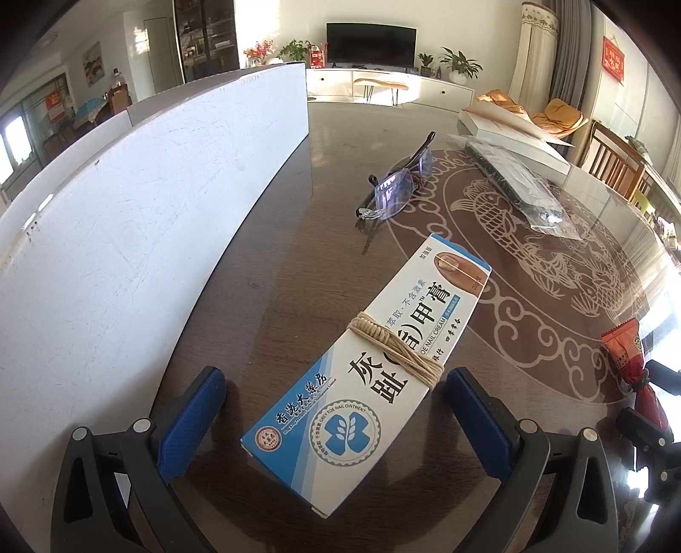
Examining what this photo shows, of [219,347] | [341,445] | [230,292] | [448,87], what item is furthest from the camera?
[448,87]

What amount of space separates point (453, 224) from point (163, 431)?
0.699ft

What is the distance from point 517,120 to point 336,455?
0.577m

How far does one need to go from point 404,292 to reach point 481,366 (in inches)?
2.30

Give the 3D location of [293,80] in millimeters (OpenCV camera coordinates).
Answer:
(-41, -220, 199)

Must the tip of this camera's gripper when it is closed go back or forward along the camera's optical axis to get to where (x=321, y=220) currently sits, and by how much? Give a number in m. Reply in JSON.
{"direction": "forward", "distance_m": 0.052}

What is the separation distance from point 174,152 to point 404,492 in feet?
0.596

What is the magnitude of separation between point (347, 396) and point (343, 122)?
37.7 cm

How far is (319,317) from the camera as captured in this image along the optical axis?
0.446ft

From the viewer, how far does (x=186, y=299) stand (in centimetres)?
12.9

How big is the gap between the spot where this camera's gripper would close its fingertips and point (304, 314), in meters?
0.030

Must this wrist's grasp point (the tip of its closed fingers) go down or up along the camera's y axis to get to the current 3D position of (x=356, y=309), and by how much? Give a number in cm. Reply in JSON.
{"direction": "up", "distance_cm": 2.7}

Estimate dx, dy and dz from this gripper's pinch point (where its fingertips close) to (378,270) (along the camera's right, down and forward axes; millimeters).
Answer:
(27, -50, 24)

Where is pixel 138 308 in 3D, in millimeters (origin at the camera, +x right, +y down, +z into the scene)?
(-85, 6, 91)

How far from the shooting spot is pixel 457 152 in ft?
0.904

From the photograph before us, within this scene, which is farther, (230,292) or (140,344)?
(230,292)

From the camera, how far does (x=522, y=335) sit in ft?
0.413

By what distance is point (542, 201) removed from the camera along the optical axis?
7.83 inches

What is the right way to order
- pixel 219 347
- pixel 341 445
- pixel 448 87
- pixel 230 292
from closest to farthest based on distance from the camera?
pixel 341 445
pixel 219 347
pixel 230 292
pixel 448 87

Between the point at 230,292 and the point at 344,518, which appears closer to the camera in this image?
the point at 344,518

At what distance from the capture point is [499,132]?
0.307m

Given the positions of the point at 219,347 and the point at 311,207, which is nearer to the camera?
the point at 219,347

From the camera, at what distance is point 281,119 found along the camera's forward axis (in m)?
0.204

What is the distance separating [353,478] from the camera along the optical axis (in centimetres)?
6.9

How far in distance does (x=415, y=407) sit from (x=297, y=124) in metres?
0.291

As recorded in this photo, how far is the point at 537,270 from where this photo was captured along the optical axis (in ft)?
0.512

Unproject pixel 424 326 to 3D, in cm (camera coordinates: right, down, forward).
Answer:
(3.8, 1.3, 10.5)
